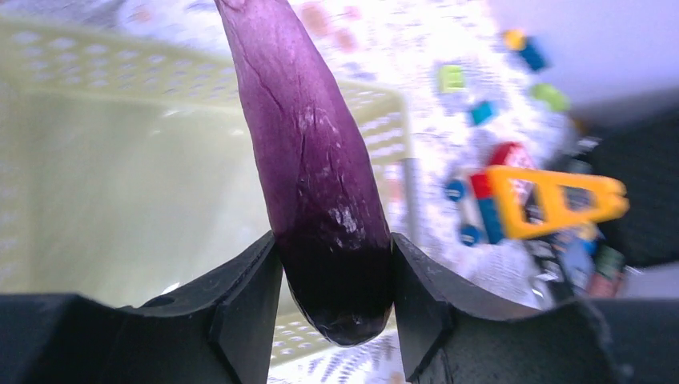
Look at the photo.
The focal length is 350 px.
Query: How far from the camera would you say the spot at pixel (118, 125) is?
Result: Roughly 10.1in.
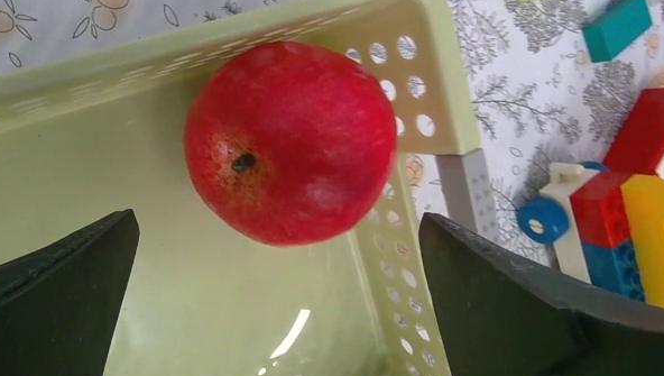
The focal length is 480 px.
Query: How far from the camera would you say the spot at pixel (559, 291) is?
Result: Roughly 3.6in.
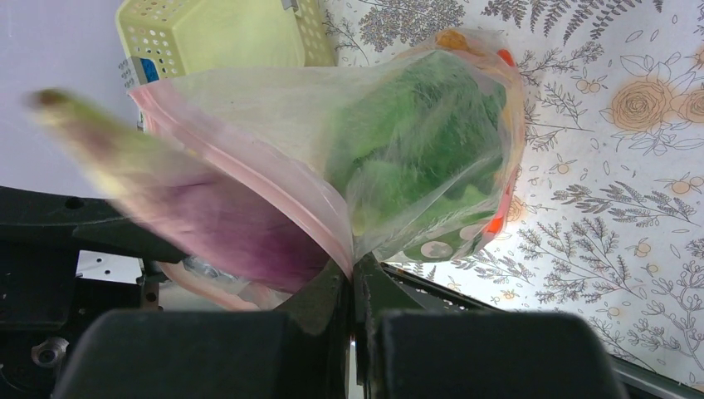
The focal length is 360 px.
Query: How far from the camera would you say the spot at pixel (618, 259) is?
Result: Roughly 13.3in.
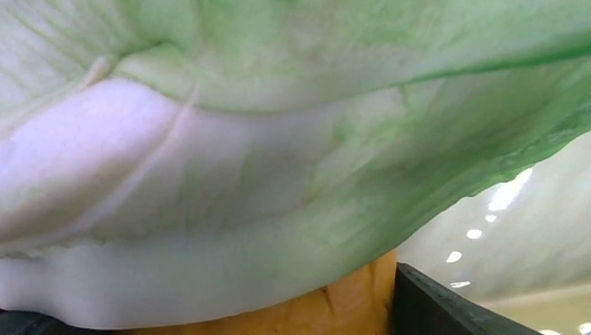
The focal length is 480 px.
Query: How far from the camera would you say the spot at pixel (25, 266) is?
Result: Roughly 3.3in.
